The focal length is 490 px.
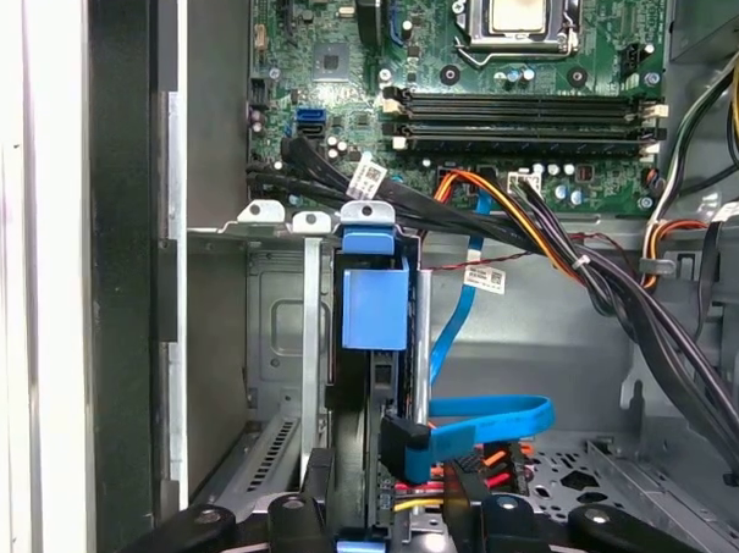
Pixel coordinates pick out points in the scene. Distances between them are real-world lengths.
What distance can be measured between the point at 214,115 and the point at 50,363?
22.5 centimetres

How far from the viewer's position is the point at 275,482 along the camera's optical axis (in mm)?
222

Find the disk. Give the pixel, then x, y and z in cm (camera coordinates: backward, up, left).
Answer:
(374, 307), at (-15.9, -1.0, -0.2)

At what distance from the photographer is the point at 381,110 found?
295mm

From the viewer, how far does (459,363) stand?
320mm

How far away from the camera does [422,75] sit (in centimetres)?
29.4

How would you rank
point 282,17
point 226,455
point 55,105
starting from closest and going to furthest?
point 226,455 → point 282,17 → point 55,105

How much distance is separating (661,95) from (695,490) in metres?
0.223

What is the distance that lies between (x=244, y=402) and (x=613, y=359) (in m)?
0.240

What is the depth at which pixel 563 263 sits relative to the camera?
24.2 centimetres

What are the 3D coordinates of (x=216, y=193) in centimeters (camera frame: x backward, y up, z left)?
(-22.7, 3.9, 7.2)

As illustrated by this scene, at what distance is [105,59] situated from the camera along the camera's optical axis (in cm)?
14.0

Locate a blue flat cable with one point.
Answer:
(491, 414)

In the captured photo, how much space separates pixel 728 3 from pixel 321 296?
264mm

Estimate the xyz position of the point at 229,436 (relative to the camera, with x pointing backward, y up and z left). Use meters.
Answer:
(-0.260, -0.087, 0.077)

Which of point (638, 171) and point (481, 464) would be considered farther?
point (638, 171)

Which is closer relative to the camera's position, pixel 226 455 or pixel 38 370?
pixel 226 455

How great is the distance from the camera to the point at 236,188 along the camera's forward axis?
26.6 centimetres

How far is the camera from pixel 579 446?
0.313 meters
